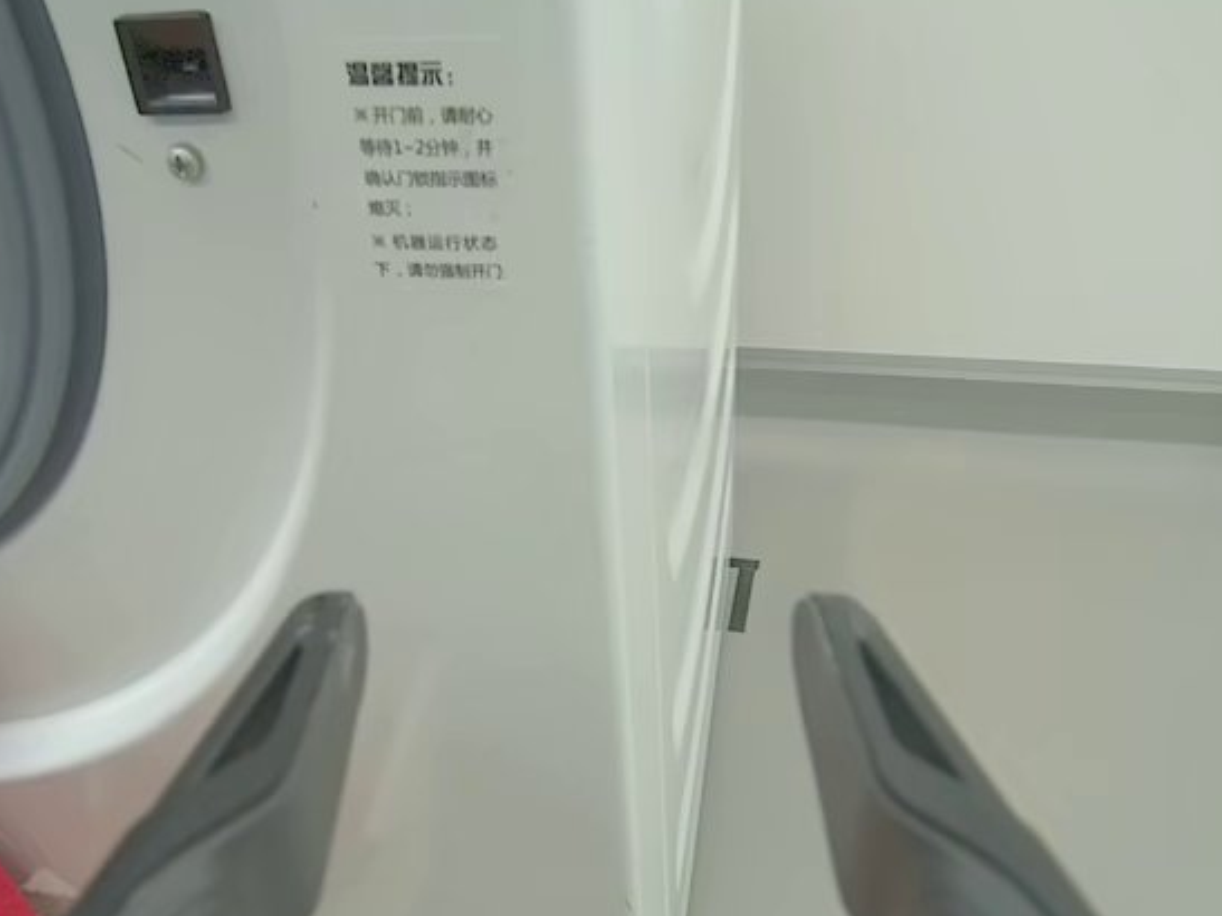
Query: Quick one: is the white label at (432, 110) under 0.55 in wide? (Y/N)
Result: N
